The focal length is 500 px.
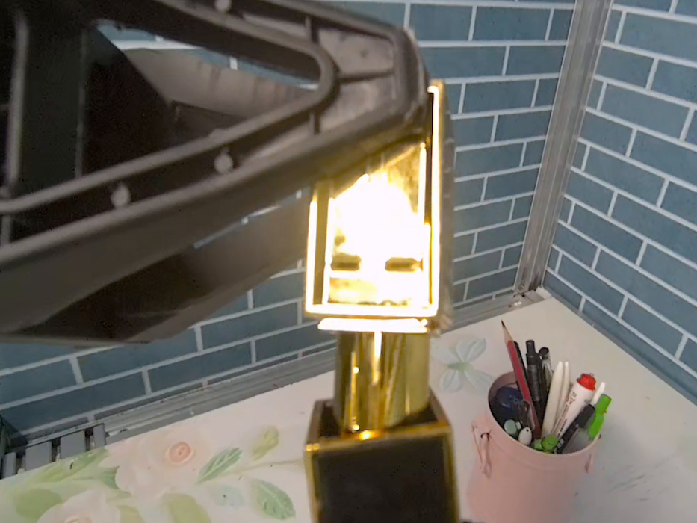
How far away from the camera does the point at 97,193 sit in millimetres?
75

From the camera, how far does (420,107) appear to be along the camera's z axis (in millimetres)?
85

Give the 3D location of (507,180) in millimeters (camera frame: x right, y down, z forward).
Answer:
(240, -112, 734)

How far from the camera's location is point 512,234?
793mm

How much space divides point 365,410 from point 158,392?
60.2cm

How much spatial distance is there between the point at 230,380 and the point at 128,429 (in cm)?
13.1

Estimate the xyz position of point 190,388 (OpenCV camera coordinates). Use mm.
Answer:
(-193, 148, 645)

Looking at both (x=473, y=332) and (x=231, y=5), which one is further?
(x=473, y=332)

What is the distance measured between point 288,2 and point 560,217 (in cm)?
77.5

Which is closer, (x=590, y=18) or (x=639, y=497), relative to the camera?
(x=639, y=497)

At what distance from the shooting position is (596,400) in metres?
0.401

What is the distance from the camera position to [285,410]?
567 mm

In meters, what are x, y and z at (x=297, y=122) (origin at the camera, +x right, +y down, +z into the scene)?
(-0.008, -0.022, 0.084)

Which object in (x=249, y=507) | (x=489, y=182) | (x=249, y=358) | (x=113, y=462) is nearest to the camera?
(x=249, y=507)

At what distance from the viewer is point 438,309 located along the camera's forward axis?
81 mm

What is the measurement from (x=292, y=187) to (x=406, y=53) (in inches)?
1.15

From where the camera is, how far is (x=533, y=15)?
61.8 cm

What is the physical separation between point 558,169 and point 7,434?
760 millimetres

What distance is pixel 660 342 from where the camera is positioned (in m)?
0.655

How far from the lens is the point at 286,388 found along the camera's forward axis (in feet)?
1.942

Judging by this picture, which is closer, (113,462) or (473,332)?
(113,462)

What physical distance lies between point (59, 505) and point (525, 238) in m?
0.686

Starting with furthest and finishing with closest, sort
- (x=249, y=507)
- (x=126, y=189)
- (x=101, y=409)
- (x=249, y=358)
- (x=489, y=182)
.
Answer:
(x=489, y=182), (x=249, y=358), (x=101, y=409), (x=249, y=507), (x=126, y=189)
